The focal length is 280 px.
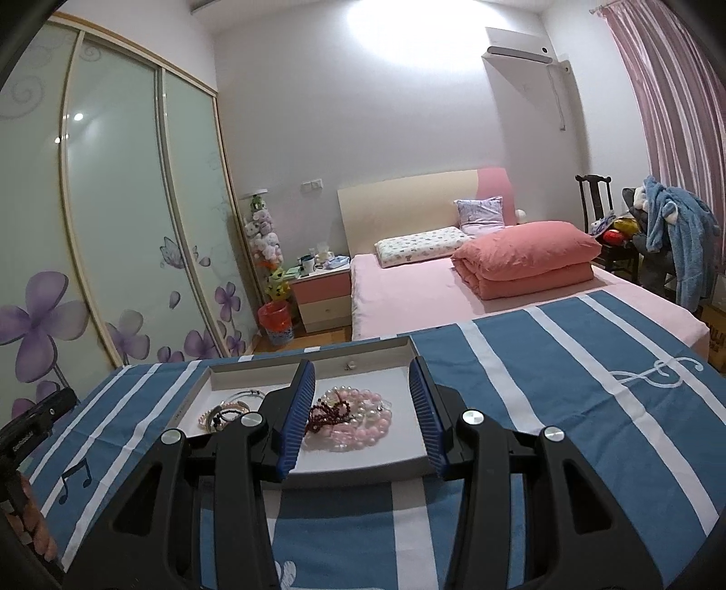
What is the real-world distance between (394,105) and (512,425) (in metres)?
2.426

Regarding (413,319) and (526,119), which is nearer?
(413,319)

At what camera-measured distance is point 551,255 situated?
3.426 feet

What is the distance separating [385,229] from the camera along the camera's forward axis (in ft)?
7.265

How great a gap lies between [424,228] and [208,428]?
84.89 inches

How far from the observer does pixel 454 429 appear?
0.252 feet

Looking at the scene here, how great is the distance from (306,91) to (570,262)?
2.298m

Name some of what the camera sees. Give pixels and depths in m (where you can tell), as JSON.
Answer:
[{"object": "small stud", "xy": [349, 364], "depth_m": 0.390}, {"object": "pink bed", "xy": [453, 282], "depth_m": 1.439}, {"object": "white shallow tray", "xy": [363, 459], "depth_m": 0.241}, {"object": "pink strand", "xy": [355, 438]}]

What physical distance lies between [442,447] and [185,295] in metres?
1.699

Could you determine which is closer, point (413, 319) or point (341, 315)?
point (413, 319)

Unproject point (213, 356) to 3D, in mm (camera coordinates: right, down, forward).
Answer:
(-946, 390, 1565)

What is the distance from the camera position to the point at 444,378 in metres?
0.333

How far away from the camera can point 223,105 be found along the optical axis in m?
1.868

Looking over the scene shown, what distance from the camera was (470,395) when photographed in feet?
0.964

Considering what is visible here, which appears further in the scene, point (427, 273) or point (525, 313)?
point (427, 273)

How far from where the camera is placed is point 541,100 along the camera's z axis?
6.087 feet

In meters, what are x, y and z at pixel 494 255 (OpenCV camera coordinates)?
(0.574, -0.170, 1.118)

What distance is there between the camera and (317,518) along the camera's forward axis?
0.598 feet
